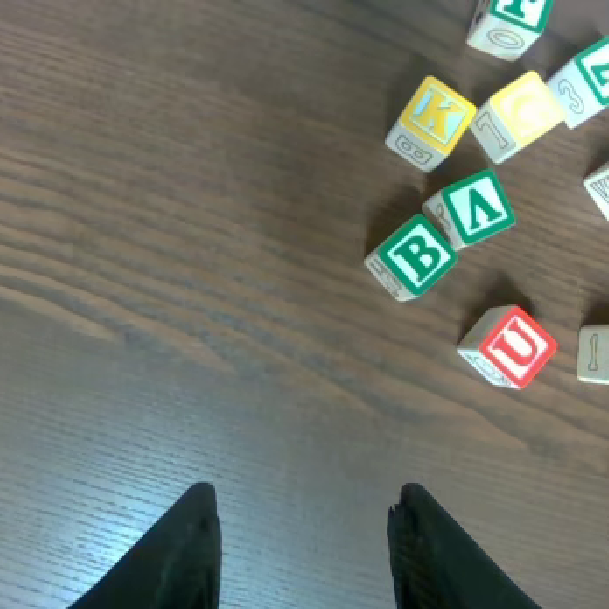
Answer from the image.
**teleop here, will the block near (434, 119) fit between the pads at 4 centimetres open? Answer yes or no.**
yes

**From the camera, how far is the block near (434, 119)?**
The camera is 27.6 centimetres from the block near (434, 119).

